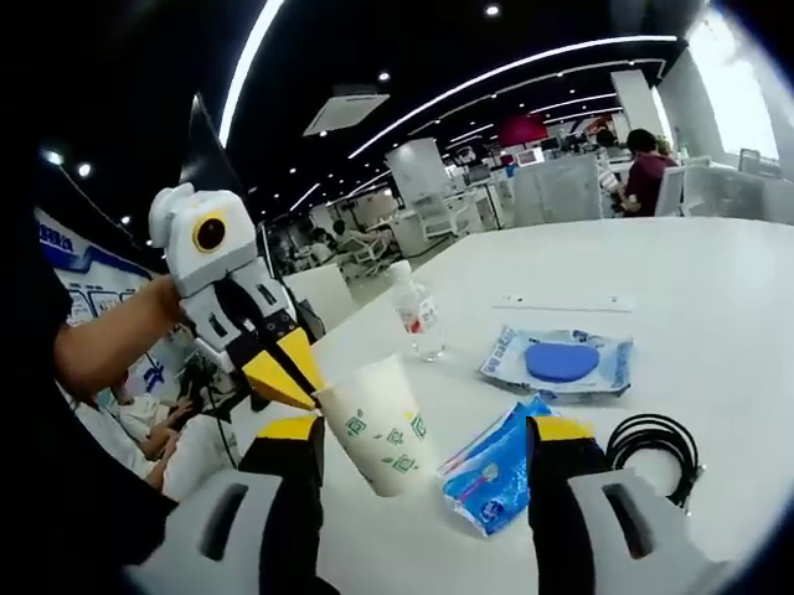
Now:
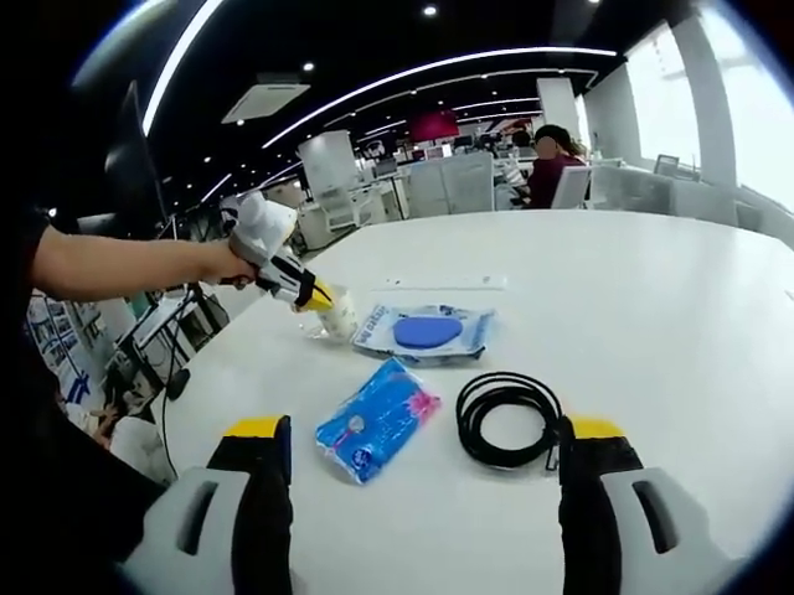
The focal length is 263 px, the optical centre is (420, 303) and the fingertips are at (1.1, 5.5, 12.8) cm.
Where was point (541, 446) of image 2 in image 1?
[676, 498]
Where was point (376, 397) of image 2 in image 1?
[515, 442]
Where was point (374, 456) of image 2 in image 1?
[506, 509]
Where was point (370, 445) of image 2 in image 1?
[503, 497]
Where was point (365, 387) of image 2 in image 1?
[500, 428]
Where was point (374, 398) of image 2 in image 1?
[513, 443]
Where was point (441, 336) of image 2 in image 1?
[578, 368]
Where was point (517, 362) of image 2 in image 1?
[657, 400]
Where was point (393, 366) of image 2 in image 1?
[539, 406]
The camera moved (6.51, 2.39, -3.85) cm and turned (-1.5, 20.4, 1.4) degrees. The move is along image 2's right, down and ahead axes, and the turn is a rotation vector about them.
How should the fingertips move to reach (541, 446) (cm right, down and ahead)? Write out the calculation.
Match in image 1: (676, 498)
Lens distortion: too large to triangulate
Depth by eye ≈ 20.9 cm
Right of the camera ≈ 11.8 cm
Down from the camera ≈ 14.0 cm
Offset = (right, down, depth) − fingertips = (11.8, 14.0, 20.9) − (1.1, 5.5, 12.8) = (10.7, 8.5, 8.1) cm
If I closed now, would that point be between the fingertips? no
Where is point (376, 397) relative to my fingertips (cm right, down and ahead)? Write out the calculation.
Match in image 1: (515, 442)
Lens distortion: too large to triangulate
Depth by eye ≈ 27.7 cm
Right of the camera ≈ -4.9 cm
Down from the camera ≈ 10.5 cm
Offset = (right, down, depth) − fingertips = (-4.9, 10.5, 27.7) − (1.1, 5.5, 12.8) = (-6.0, 5.0, 14.9) cm
If I closed now, would that point be between the fingertips? no
